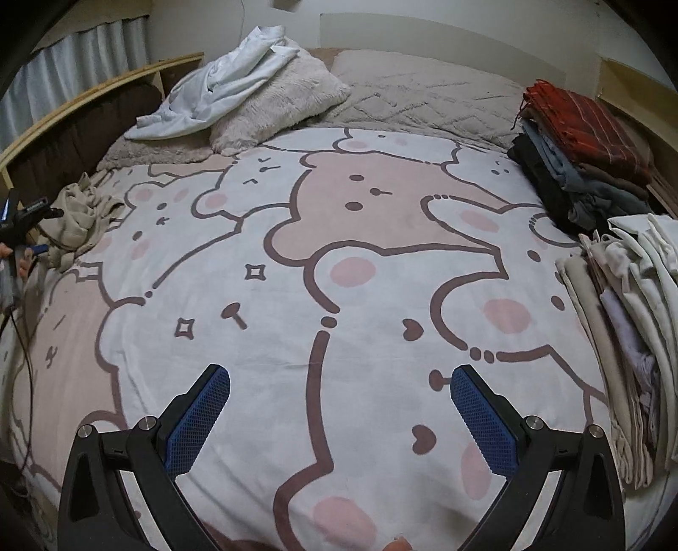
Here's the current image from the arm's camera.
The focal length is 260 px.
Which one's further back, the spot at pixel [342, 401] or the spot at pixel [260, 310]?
The spot at pixel [260, 310]
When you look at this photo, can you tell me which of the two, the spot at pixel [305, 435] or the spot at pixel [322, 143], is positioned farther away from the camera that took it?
The spot at pixel [322, 143]
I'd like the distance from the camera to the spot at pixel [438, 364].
20.5 centimeters
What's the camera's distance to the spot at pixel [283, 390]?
19.4 centimeters
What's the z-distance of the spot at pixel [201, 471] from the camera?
14.4 centimeters
